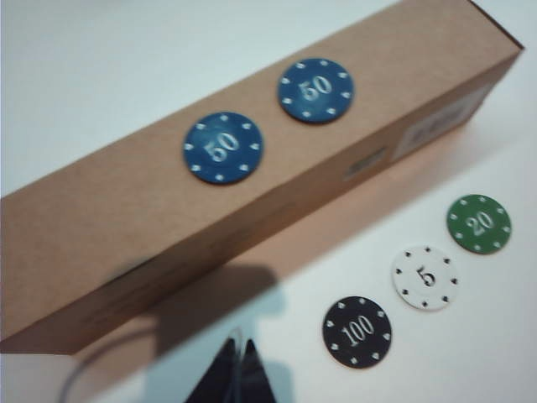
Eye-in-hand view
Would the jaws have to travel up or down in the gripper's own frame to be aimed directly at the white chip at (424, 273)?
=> down
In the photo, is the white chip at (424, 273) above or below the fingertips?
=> Above.
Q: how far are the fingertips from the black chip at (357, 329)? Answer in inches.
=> 5.5
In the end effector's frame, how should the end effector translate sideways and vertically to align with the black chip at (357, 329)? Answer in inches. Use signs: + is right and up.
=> [2.2, -3.5]
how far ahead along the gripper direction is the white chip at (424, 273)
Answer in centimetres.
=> 11.6
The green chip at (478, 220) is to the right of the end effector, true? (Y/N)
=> Y.
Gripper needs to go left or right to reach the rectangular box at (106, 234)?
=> left
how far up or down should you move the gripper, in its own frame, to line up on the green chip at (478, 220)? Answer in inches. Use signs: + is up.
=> -1.8
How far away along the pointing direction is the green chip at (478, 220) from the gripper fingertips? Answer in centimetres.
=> 14.0
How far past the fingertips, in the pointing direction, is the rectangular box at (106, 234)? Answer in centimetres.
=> 7.7
